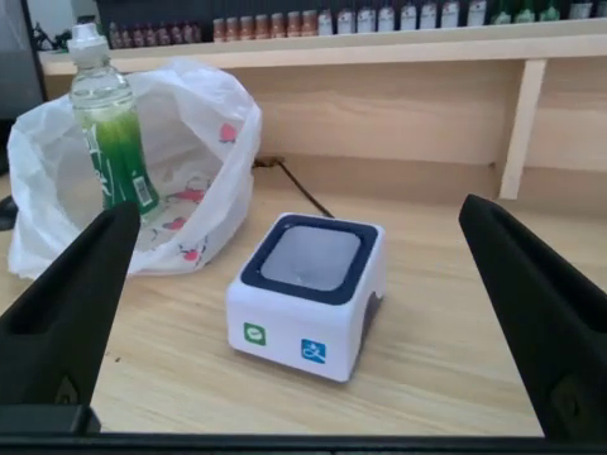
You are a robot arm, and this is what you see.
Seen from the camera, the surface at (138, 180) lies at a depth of 47.6 centimetres.
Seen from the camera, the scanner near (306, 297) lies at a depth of 28.4 centimetres.
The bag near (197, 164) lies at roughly 60.3 centimetres from the camera.
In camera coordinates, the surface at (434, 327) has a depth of 33.7 centimetres.
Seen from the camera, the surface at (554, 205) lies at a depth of 47.9 centimetres.
